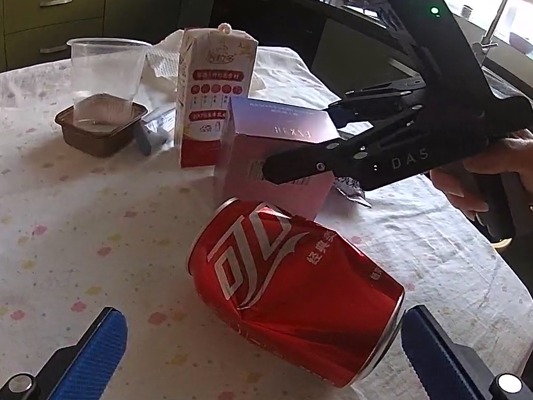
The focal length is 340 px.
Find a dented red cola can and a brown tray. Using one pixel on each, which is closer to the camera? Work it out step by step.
Dented red cola can: pixel (276, 274), depth: about 16.8 cm
Brown tray: pixel (92, 142), depth: about 25.9 cm
Depths: 16.8 < 25.9
Closer: dented red cola can
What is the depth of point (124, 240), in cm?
21.8
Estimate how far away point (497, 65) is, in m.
0.98
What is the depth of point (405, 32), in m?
0.15
